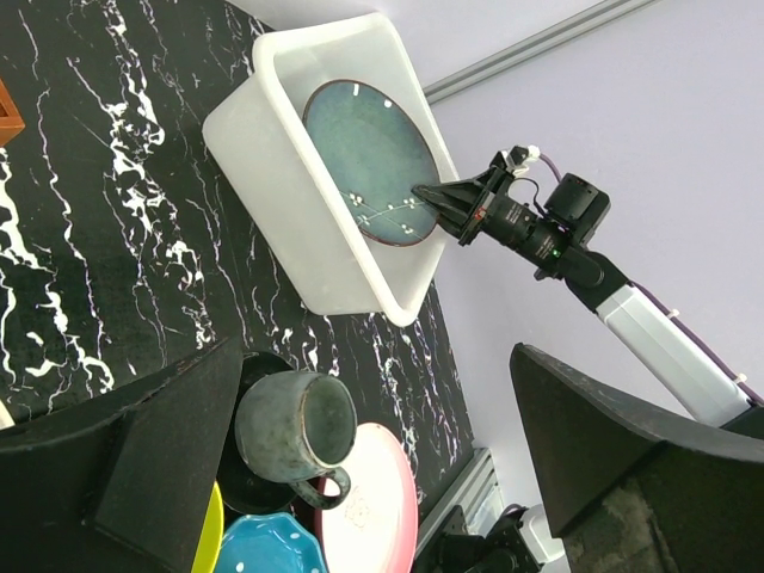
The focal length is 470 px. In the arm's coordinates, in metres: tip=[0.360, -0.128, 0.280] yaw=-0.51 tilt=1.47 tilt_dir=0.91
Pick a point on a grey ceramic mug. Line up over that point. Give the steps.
Grey ceramic mug: at (295, 418)
Where the gripper would land: (0, 441)
Gap right in the image ~ 0.159 m
Gap up in the image ~ 0.038 m
Image right, in the arm's axes = (cos(yaw), sin(yaw)) = (cos(-0.51), sin(-0.51)) = (0.873, -0.488)
Image up, in the arm's axes = (-sin(yaw), cos(yaw)) = (0.488, 0.873)
Move = gap right * image right + gap up * image up = 0.159 * (0.873, -0.488) + 0.038 * (0.488, 0.873) = (0.157, -0.044) m
Goal = tip + move = (0.360, -0.128) + (0.157, -0.044) = (0.517, -0.172) m
Distance to move = sqrt(0.157**2 + (-0.044)**2) = 0.163 m
Already lined up (within 0.02 m)? 0.163 >= 0.02, so no
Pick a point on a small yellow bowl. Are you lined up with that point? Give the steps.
Small yellow bowl: at (210, 543)
Where the gripper would land: (0, 441)
Gap right in the image ~ 0.127 m
Gap up in the image ~ -0.051 m
Image right, in the arm's axes = (cos(yaw), sin(yaw)) = (cos(-0.51), sin(-0.51)) = (0.873, -0.488)
Image up, in the arm's axes = (-sin(yaw), cos(yaw)) = (0.488, 0.873)
Move = gap right * image right + gap up * image up = 0.127 * (0.873, -0.488) + (-0.051) * (0.488, 0.873) = (0.086, -0.106) m
Goal = tip + move = (0.360, -0.128) + (0.086, -0.106) = (0.446, -0.234) m
Distance to move = sqrt(0.086**2 + (-0.106)**2) = 0.136 m
Lined up (within 0.02 m)? 0.136 >= 0.02, so no
